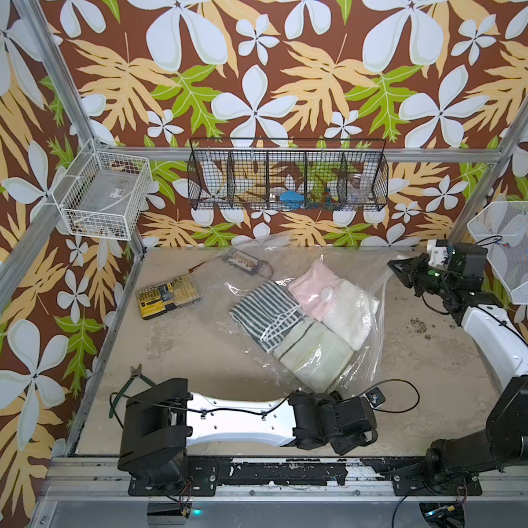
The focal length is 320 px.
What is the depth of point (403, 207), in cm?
112.3
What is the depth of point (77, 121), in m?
0.858
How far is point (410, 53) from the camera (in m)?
0.767
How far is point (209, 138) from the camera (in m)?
0.928
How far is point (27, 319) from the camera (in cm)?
69.7
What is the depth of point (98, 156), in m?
0.919
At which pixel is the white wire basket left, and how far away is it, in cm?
(98, 191), 89.0 cm
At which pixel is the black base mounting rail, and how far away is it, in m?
(256, 477), 0.765 m
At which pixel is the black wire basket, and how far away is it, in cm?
(236, 174), 99.4 cm
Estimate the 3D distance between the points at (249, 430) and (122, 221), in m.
0.583
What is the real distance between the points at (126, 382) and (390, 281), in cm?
76.8
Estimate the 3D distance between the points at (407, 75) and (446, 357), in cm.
77.7
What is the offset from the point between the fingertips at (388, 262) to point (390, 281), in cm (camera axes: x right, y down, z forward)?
-0.1, 4.8, -1.9
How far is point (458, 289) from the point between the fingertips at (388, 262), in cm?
20.5
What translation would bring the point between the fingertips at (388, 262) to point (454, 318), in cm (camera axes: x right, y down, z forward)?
6.5, 12.3, -19.6
